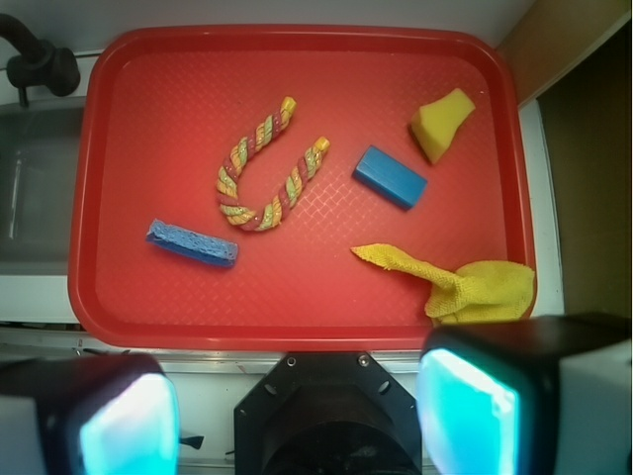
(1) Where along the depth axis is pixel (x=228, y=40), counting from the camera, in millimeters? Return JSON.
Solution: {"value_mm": 310}
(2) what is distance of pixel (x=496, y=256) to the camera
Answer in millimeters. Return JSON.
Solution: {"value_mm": 295}
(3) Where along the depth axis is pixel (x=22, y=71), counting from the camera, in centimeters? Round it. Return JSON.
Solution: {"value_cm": 27}
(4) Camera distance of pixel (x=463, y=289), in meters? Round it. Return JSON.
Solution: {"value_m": 0.27}
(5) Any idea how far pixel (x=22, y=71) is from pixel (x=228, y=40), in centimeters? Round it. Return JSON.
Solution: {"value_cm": 20}
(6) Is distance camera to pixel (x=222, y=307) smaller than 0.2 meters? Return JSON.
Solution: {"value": false}
